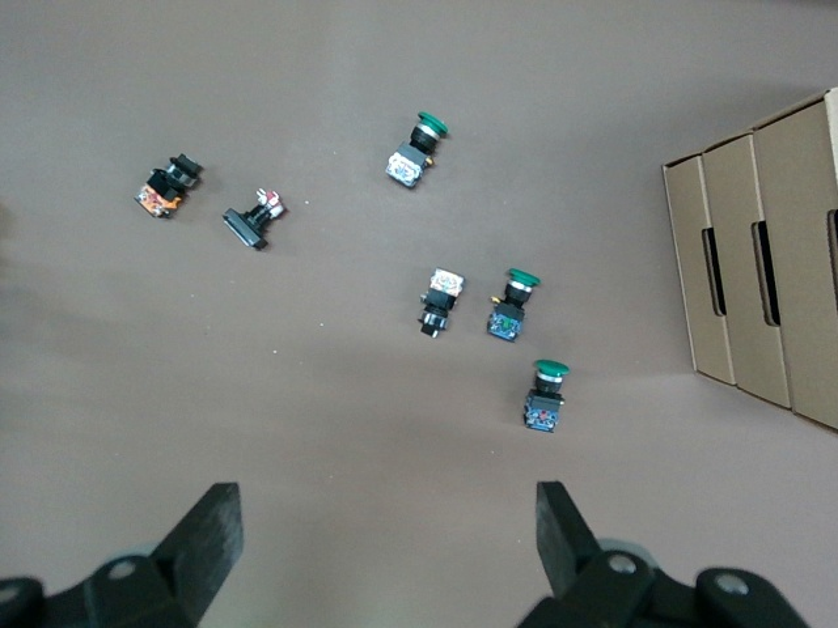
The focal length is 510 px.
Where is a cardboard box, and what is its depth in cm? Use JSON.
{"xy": [694, 234], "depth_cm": 52.0}
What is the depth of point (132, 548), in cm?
65.0
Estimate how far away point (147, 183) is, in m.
0.571
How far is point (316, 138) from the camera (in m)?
0.583
